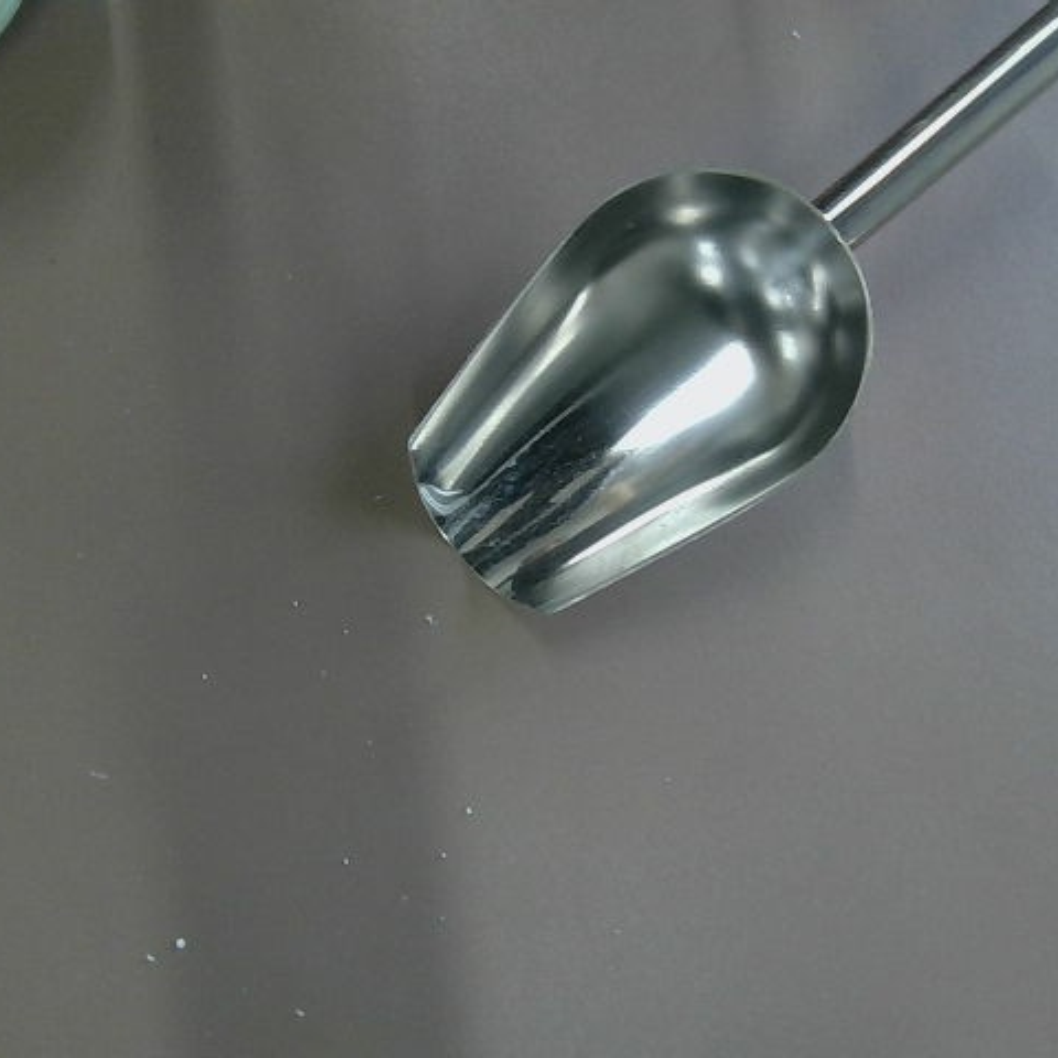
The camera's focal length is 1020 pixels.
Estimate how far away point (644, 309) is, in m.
0.303
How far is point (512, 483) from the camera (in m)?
0.313
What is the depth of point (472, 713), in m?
0.329
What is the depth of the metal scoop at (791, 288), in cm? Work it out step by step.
True size: about 7.6 cm
Opposite edges: (689, 172), (864, 370)
Apparent size = sqrt((864 - 689)^2 + (370 - 172)^2) = 264 px
Distance from the camera = focal length * true size / apparent size = 1020 * 7.6 / 264 = 29.4 cm
